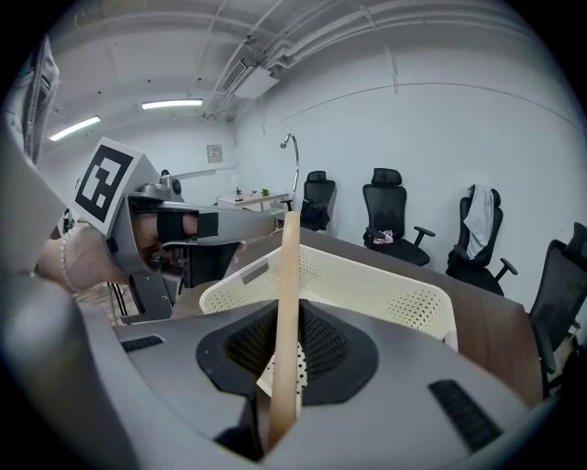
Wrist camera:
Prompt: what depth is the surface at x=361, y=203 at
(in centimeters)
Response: 169.4 centimeters

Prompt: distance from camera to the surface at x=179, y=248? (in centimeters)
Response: 12.5 centimeters

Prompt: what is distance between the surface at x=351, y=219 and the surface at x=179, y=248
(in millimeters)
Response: 2000 millimeters

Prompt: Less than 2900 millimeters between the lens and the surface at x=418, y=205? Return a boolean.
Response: True

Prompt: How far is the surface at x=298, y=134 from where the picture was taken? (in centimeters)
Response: 205.5 centimeters

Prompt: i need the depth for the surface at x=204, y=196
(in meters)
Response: 3.760 meters

